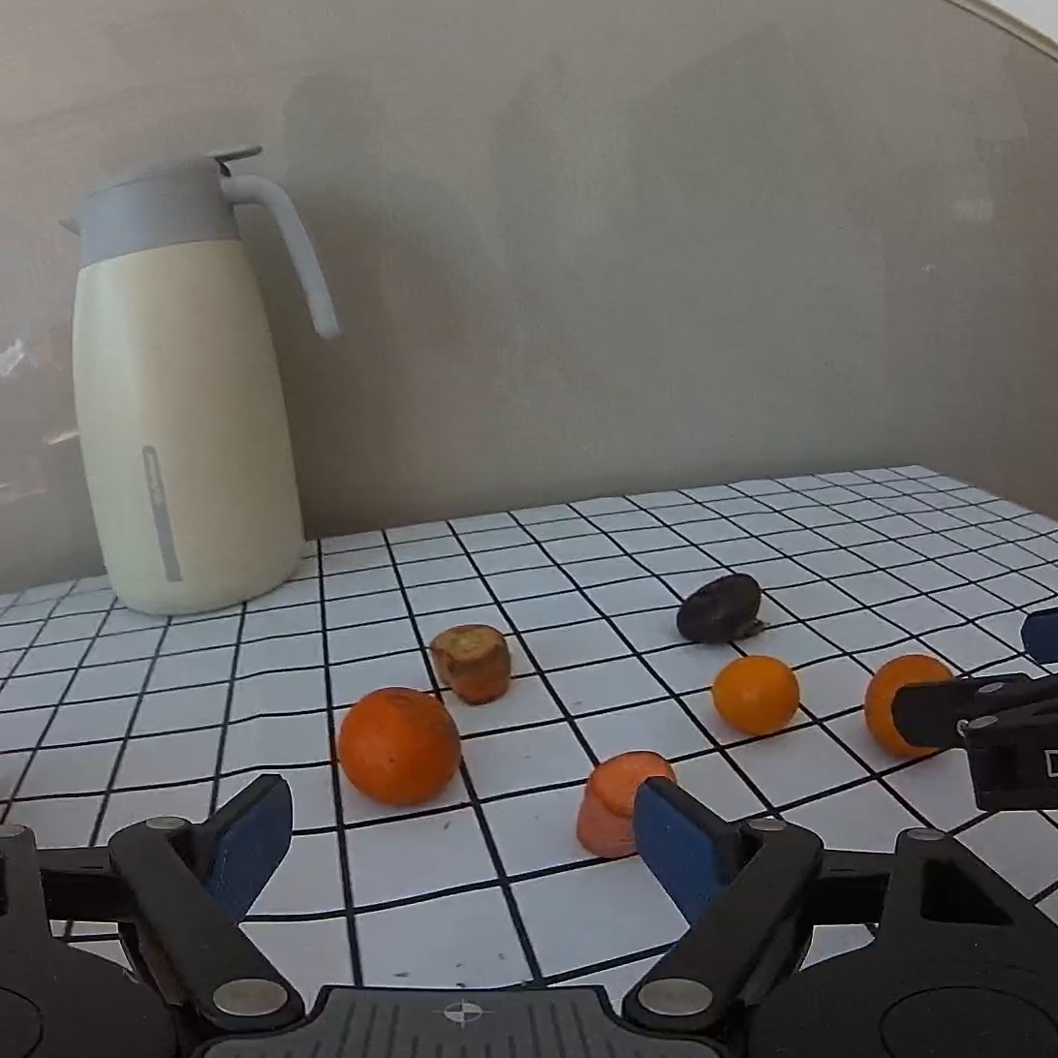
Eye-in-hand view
- Which should a helper touch first if told to work through the objects from right to left in this photo, the dark fruit seen at 719,611 or the tall cream jug?
- the dark fruit
- If pixels are streamed from the bottom row upward, does the brown carrot stub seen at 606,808 arrive after the dark fruit seen at 719,611?
- no
- Is it true or false that the brown carrot stub lies on the side of the tall cream jug opposite the right?
- false
- In 'from the camera, the dark fruit seen at 719,611 is on the ___ of the bigger orange seen at 396,747', which option is correct, left or right?
- right
- Were the wrist camera rolled upside down about its lens axis, would the brown carrot stub show up to the right or left of the bigger orange seen at 396,747?
- left
